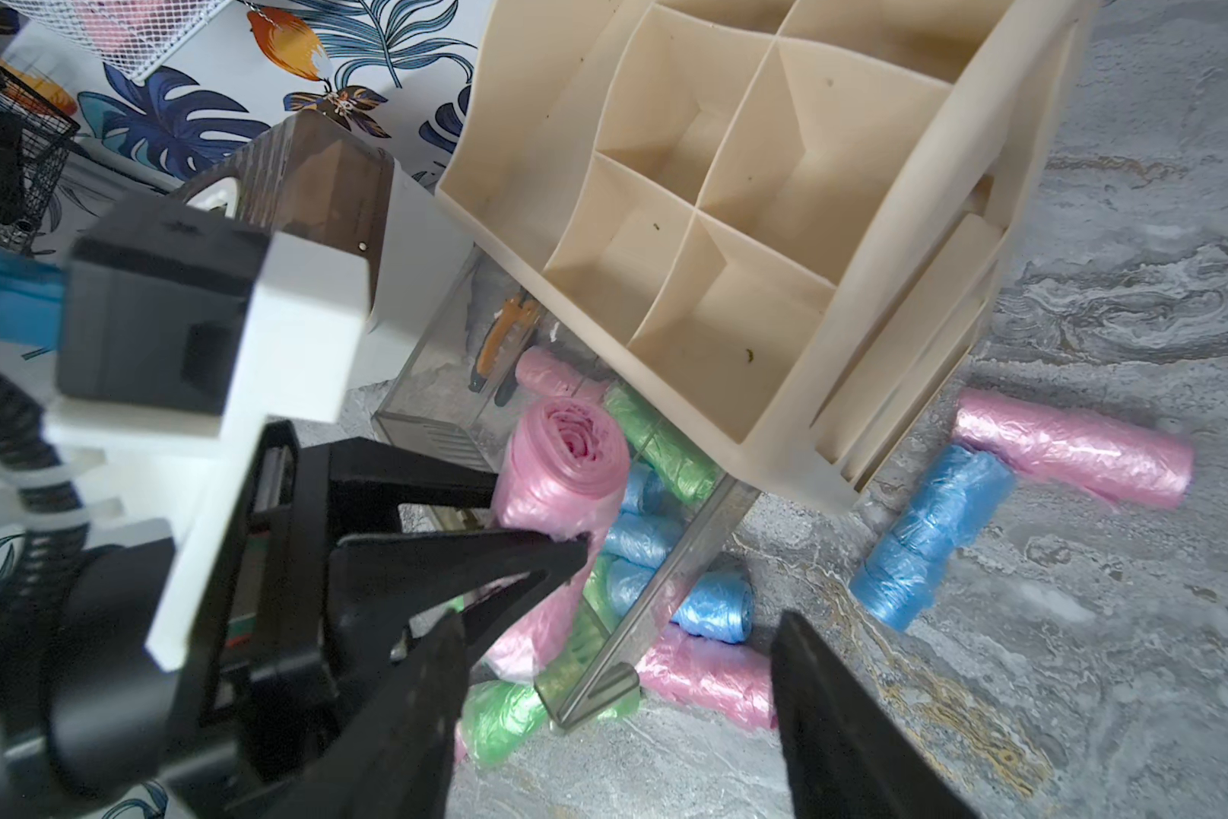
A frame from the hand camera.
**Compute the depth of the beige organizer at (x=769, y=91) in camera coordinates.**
~15.8 cm

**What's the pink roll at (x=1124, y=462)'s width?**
~3.9 cm

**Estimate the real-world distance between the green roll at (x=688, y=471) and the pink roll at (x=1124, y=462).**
~25.1 cm

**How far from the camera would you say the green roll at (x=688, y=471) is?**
~39.0 cm

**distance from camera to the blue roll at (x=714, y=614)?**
~34.9 cm

